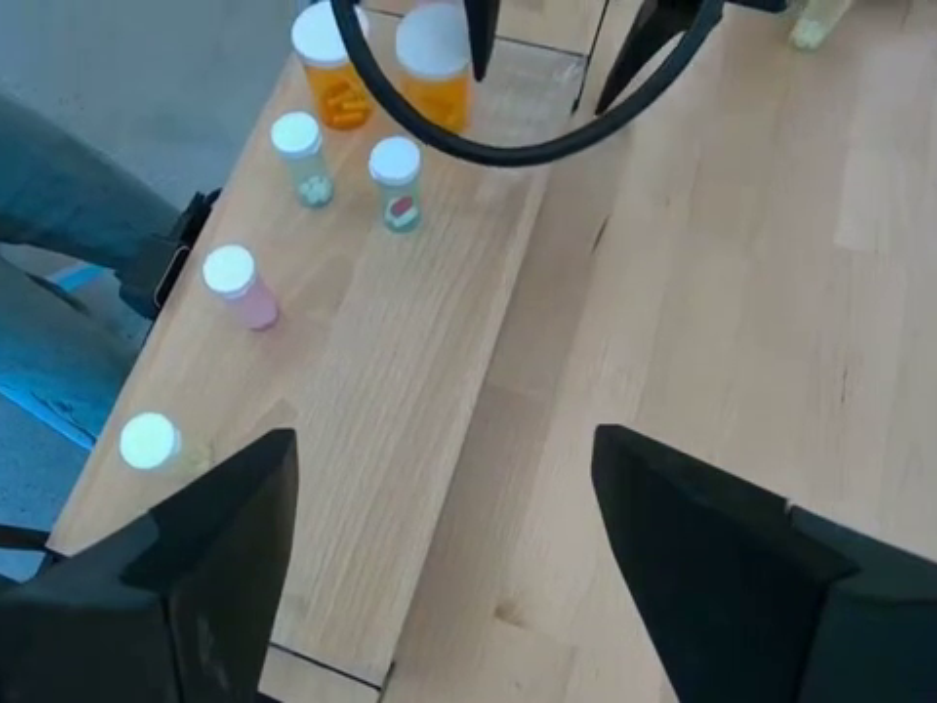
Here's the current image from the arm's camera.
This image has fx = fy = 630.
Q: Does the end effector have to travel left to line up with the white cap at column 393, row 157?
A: yep
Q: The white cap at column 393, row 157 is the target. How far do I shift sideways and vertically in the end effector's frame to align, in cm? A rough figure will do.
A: left: 1 cm, up: 3 cm
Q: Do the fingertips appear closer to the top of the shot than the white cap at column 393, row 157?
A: nope
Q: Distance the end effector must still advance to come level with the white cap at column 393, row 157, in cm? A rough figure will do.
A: 25 cm
